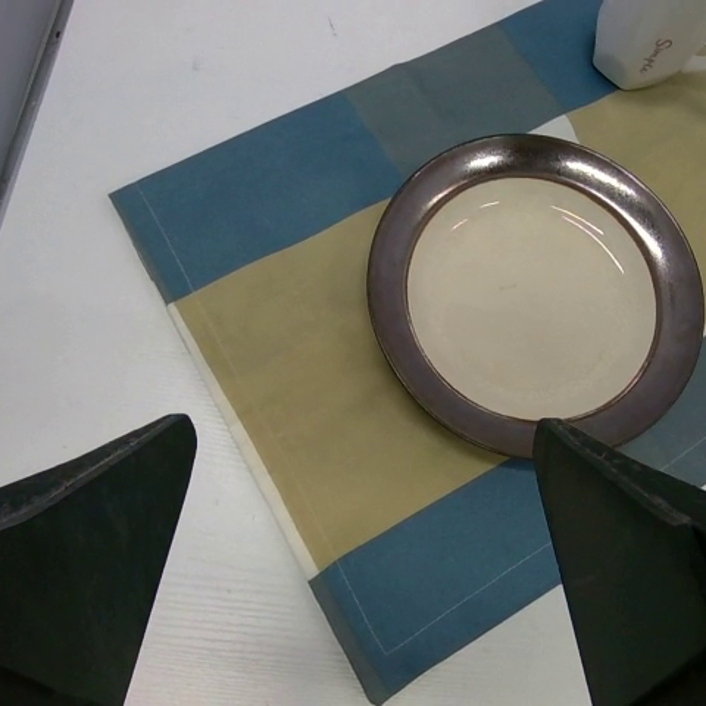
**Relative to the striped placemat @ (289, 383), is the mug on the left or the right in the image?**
Right

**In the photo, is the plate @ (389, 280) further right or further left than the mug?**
Left

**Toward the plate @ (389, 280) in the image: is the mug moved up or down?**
Down

